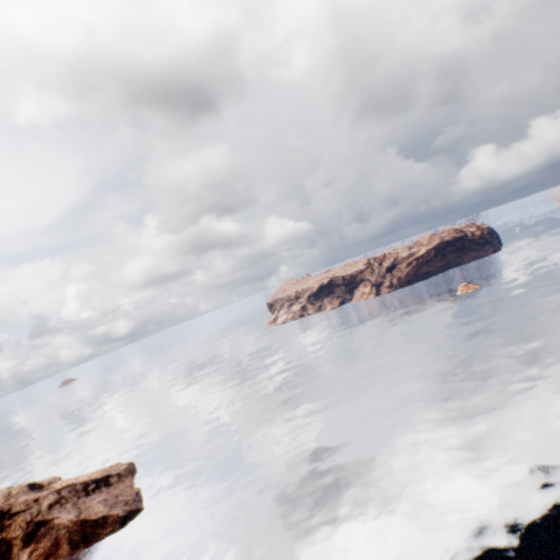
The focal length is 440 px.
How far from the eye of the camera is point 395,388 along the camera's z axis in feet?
254

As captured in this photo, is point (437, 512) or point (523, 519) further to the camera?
point (437, 512)

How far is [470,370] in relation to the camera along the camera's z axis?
7437 centimetres

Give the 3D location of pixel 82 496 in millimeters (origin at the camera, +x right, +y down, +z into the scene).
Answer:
(-32161, 35482, 64841)

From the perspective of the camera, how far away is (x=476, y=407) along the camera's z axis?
201ft

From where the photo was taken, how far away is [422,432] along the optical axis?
194ft

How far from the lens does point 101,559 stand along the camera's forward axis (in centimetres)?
5226

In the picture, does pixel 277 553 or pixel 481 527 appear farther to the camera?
pixel 277 553

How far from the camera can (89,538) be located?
187ft

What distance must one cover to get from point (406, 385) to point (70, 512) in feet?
191

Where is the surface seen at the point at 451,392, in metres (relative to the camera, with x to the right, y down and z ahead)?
(25.83, 17.79, 68.46)

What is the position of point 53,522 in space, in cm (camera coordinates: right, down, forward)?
(-3315, 3574, 5756)

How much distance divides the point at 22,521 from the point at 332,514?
45536 millimetres

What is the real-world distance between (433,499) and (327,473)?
15.3m

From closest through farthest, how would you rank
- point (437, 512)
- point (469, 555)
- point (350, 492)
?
point (469, 555) → point (437, 512) → point (350, 492)

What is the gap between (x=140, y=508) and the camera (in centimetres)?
6177

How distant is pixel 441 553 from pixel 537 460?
1582 centimetres

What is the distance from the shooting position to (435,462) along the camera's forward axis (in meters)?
51.2

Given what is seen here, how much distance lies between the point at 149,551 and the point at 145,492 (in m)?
18.7

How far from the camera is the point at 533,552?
34.6 m

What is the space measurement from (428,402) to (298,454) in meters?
21.3

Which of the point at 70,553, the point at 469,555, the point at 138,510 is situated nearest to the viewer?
the point at 469,555

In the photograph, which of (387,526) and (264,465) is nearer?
(387,526)
